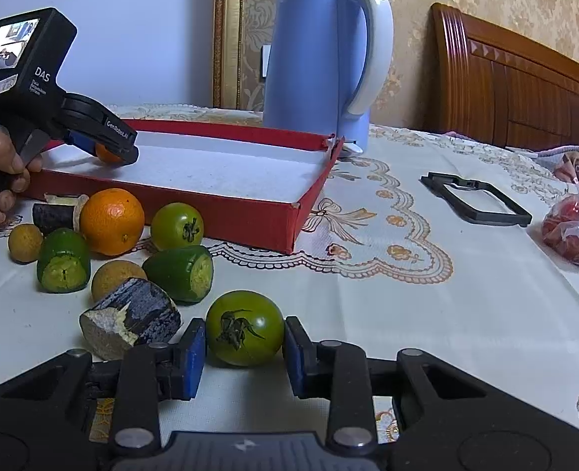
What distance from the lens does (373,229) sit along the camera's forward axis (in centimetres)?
29.3

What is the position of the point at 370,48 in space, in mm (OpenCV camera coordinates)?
(93, -202, 365)

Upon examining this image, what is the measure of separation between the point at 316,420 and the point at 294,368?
43mm

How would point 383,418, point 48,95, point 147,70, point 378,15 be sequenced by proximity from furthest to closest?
point 147,70, point 378,15, point 48,95, point 383,418

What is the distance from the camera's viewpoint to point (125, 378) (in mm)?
73

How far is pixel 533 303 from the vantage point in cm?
21.8

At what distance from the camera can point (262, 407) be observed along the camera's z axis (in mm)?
138

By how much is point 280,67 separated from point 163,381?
430 mm

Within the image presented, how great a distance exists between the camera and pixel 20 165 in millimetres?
221

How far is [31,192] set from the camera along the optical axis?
0.285m

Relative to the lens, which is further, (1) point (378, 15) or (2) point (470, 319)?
(1) point (378, 15)

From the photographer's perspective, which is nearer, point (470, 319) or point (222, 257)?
point (470, 319)

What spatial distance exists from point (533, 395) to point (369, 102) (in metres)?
0.355

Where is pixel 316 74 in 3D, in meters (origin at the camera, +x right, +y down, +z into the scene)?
(0.037, -0.194, 0.422)

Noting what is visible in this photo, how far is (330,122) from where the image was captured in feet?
1.460

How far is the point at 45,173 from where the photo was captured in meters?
0.269

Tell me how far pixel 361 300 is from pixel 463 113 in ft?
3.240

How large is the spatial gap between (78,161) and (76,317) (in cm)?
28.6

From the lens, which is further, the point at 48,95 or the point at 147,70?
the point at 147,70

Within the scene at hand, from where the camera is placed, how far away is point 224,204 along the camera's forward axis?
239 millimetres

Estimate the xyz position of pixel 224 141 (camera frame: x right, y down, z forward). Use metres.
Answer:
(-0.073, -0.109, 0.420)

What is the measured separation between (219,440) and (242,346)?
2.87 inches

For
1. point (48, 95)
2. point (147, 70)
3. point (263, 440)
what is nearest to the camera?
point (263, 440)
